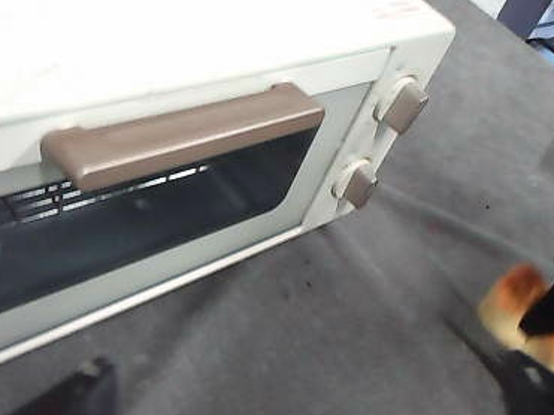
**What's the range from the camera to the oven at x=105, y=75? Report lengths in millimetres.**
approx. 277 millimeters

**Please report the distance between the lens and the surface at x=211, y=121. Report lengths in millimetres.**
approx. 299 millimeters

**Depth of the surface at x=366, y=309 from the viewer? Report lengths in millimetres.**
approx. 518 millimeters

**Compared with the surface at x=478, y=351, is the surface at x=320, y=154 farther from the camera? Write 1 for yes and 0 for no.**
0

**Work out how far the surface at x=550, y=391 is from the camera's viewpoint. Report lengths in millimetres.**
approx. 99 millimeters

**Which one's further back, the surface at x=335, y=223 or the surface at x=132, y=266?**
the surface at x=335, y=223

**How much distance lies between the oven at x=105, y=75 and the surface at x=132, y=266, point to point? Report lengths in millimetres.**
approx. 151 millimeters

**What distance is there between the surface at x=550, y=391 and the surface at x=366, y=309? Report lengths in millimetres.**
approx. 422 millimeters

